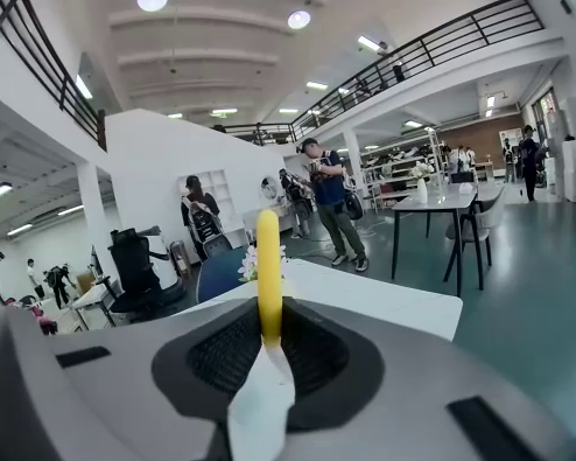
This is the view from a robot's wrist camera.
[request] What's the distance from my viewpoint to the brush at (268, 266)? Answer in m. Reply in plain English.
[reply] The camera is 0.10 m from the brush at (268, 266).
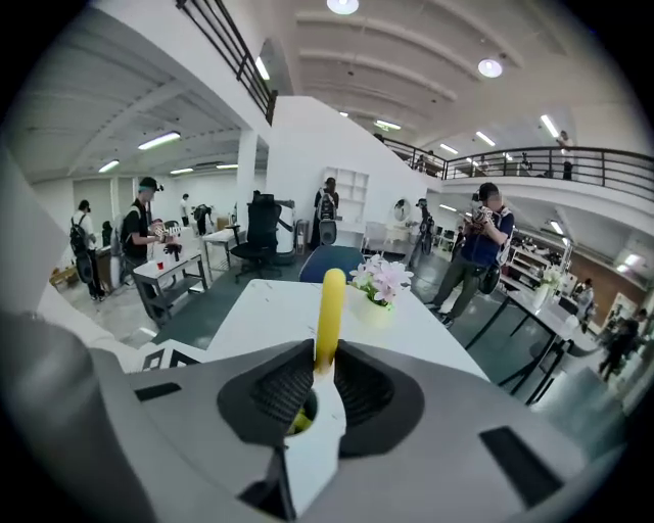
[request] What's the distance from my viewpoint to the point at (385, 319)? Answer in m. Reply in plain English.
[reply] The camera is 0.41 m from the point at (385, 319).
